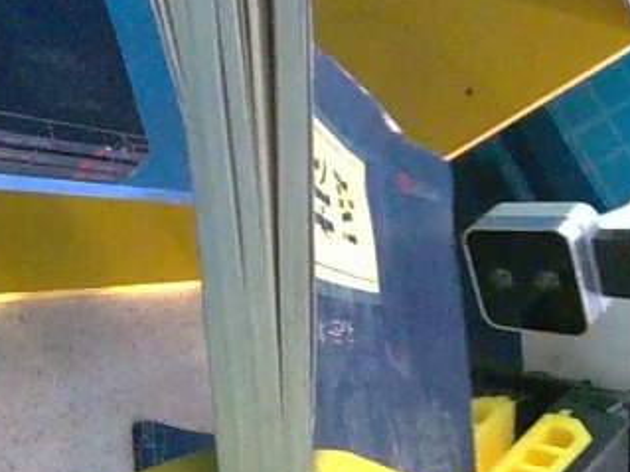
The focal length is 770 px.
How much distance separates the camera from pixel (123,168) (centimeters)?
38.3cm
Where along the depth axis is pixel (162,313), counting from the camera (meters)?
0.611m
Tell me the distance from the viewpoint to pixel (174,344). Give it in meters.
0.605m
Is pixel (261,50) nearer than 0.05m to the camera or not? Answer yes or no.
no
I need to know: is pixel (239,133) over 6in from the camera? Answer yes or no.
no
